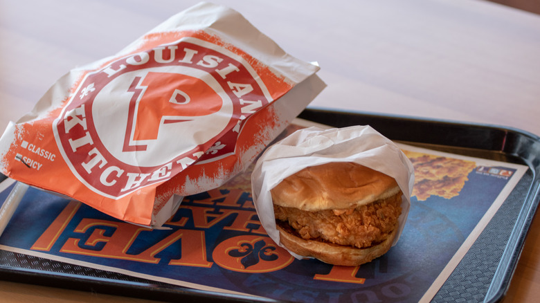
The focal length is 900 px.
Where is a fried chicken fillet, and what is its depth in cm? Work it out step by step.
Pixel: (338, 212)
Edge pixels: (274, 209), (399, 215)
Size in pixels = √((399 - 274)² + (215 - 209)²) = 125 px
True size ≈ 10.0 cm
Depth = focal length × true size / size in pixels = 900 × 10.0 / 125 = 72.0 cm
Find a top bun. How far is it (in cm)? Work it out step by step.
Pixel: (333, 187)
Edge pixels: (271, 191), (397, 182)
Size in pixels = √((397 - 271)² + (191 - 182)²) = 126 px
True size ≈ 10.1 cm
Depth = focal length × true size / size in pixels = 900 × 10.1 / 126 = 72.1 cm
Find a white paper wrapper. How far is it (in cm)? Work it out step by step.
Pixel: (323, 153)
Edge pixels: (251, 176), (402, 153)
Size in pixels = √((402 - 251)² + (176 - 153)²) = 153 px
True size ≈ 12.7 cm
Depth = focal length × true size / size in pixels = 900 × 12.7 / 153 = 74.7 cm
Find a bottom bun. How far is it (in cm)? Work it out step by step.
Pixel: (334, 250)
Edge pixels: (282, 243), (385, 252)
Size in pixels = √((385 - 282)² + (252 - 243)²) = 103 px
True size ≈ 8.5 cm
Depth = focal length × true size / size in pixels = 900 × 8.5 / 103 = 74.3 cm
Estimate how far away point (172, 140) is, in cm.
75.7
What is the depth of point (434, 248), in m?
0.756
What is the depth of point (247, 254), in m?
0.752
